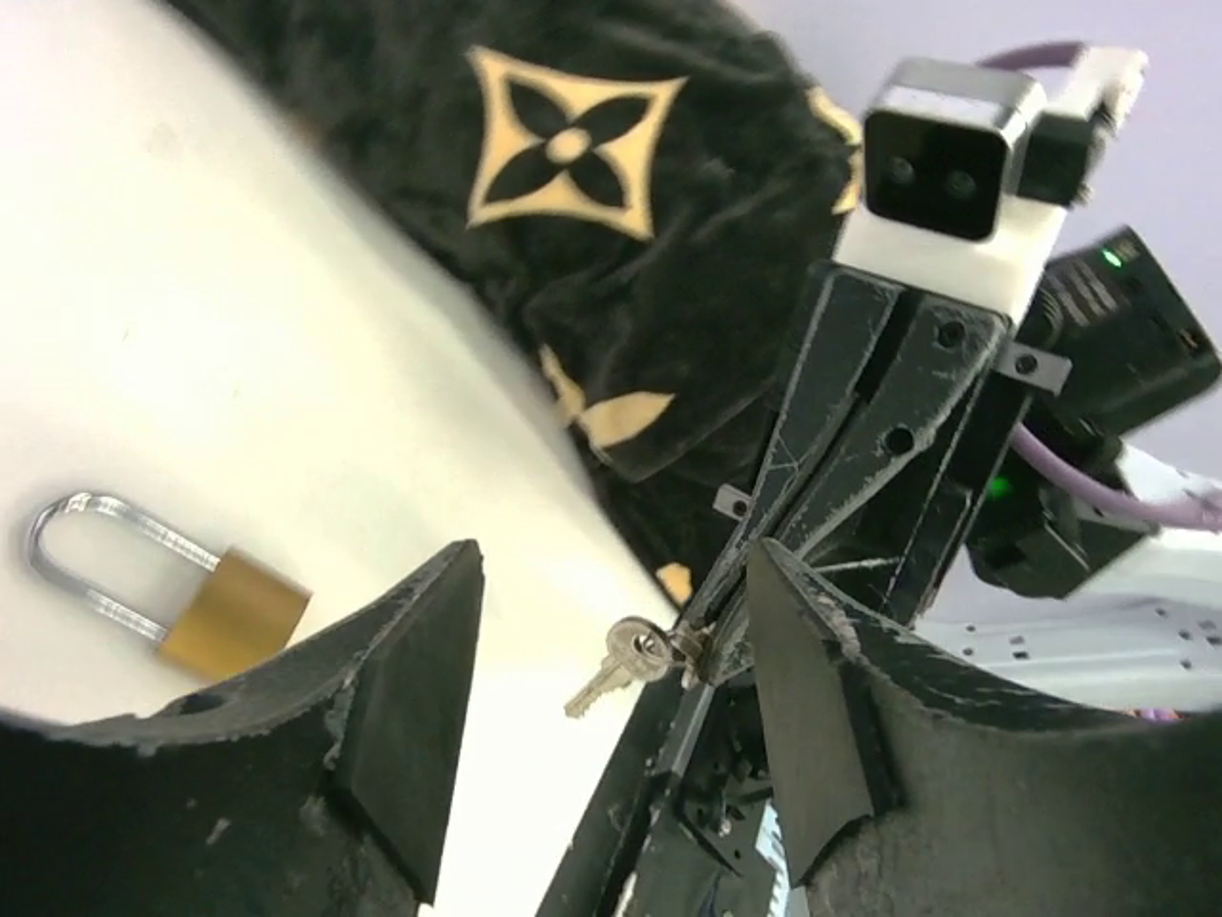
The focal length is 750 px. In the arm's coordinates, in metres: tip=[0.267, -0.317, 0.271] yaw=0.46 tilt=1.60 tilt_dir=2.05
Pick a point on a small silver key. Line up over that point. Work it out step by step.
Small silver key: pixel (638, 644)
Spot straight below the gripper: (182, 832)
Offset right in the image ≈ 0.040 m
Offset up in the image ≈ 0.007 m
Image right, in the arm's axes = (cos(yaw), sin(yaw)) = (cos(0.46), sin(0.46)) = (0.896, 0.444)
Image up, in the arm's axes = (-sin(yaw), cos(yaw)) = (-0.444, 0.896)
Move = offset right × image right + offset up × image up = 0.040 × (0.896, 0.444) + 0.007 × (-0.444, 0.896) = (0.033, 0.024) m
New position = tip + move = (0.267, -0.317) + (0.033, 0.024) = (0.300, -0.293) m
Distance to move = √(0.033² + 0.024²) = 0.041 m
Lined up before the move (within 0.02 m)? 0.041 ≥ 0.02, so no
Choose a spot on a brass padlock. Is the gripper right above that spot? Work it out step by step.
Brass padlock: pixel (243, 612)
Spot straight below the gripper: (182, 832)
Offset right in the image ≈ -0.011 m, after correcting for the viewing angle (in raw pixels, the point is right of the landing spot)
Offset up in the image ≈ 0.086 m
Image right, in the arm's axes = (cos(yaw), sin(yaw)) = (cos(0.46), sin(0.46)) = (0.896, 0.444)
Image up, in the arm's axes = (-sin(yaw), cos(yaw)) = (-0.444, 0.896)
Move = offset right × image right + offset up × image up = -0.011 × (0.896, 0.444) + 0.086 × (-0.444, 0.896) = (-0.048, 0.072) m
New position = tip + move = (0.267, -0.317) + (-0.048, 0.072) = (0.219, -0.245) m
Distance to move = √((-0.048)² + 0.072²) = 0.087 m
Lined up (within 0.02 m)? 0.087 ≥ 0.02, so no
